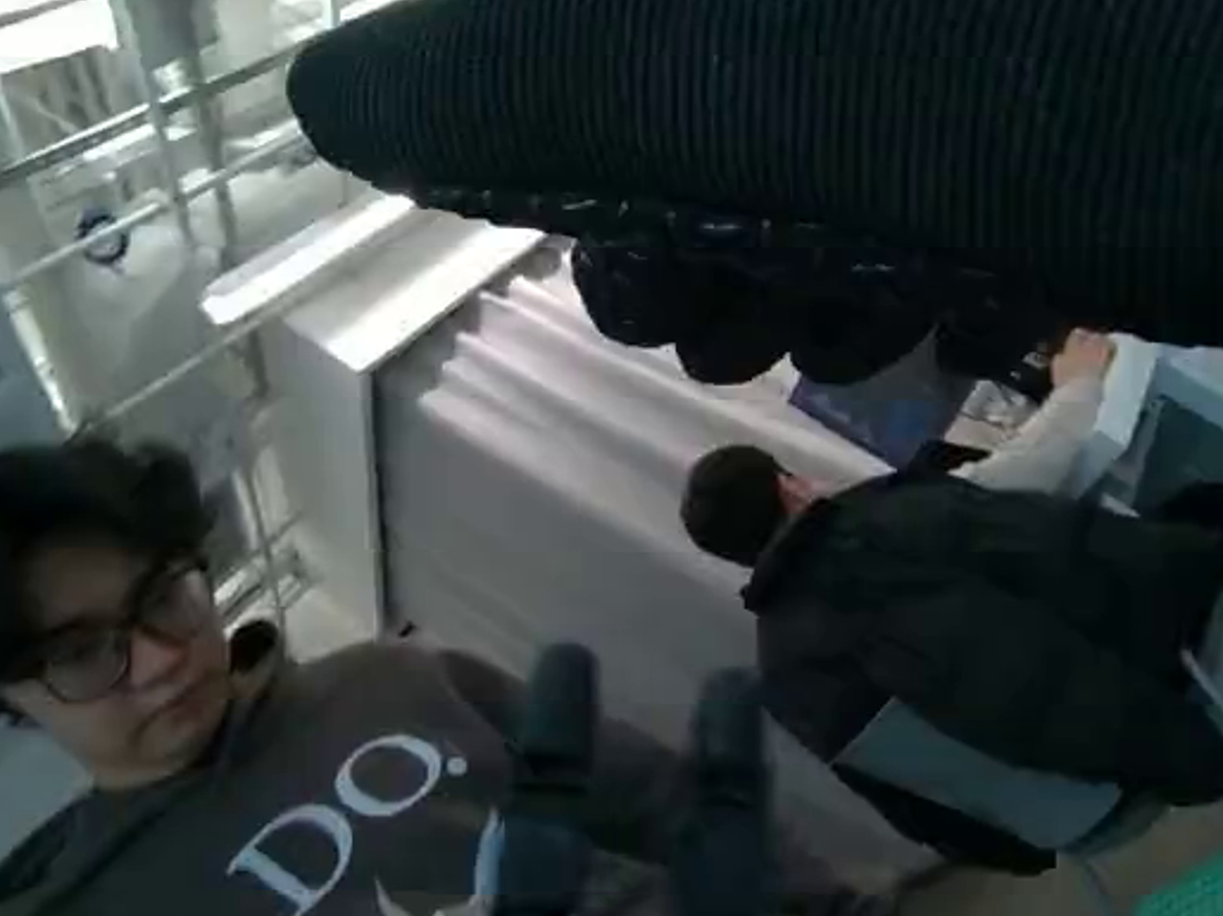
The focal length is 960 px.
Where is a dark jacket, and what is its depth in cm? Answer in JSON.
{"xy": [1026, 619], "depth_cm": 113.5}
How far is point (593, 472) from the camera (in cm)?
291.6
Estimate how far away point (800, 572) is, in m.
1.34
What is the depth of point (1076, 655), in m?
1.11
